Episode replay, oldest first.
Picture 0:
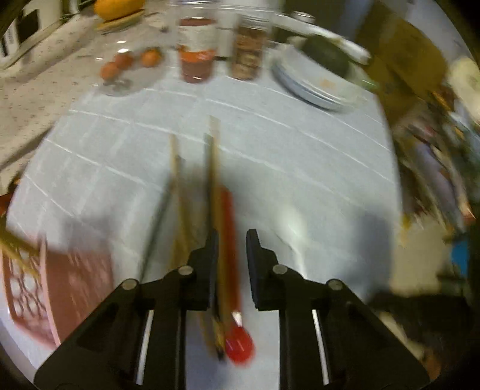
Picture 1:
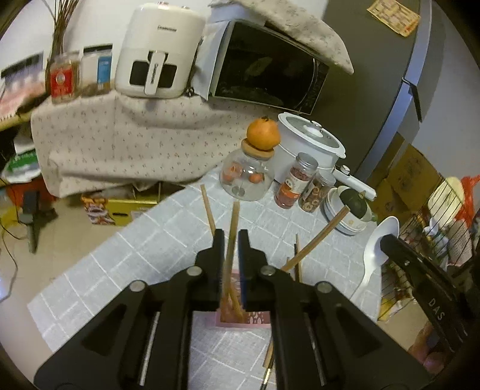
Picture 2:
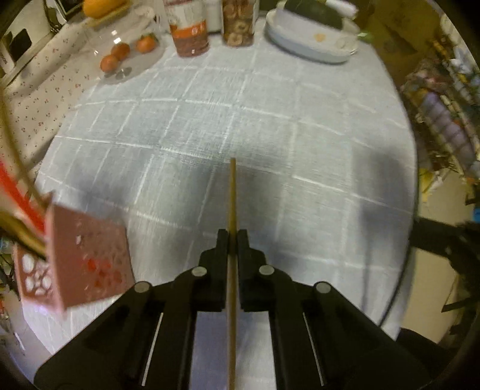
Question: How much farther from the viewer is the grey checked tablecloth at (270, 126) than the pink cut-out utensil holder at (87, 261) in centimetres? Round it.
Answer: 10 centimetres

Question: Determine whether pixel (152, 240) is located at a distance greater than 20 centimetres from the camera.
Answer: No

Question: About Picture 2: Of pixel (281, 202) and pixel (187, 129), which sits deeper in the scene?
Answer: Pixel (187, 129)

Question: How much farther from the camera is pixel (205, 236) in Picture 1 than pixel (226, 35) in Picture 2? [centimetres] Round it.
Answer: 13 centimetres

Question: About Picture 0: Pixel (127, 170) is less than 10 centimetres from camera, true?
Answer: No

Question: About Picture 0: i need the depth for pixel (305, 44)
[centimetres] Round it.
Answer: 20 centimetres

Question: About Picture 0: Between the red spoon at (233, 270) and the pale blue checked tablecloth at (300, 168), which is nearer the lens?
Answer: The red spoon

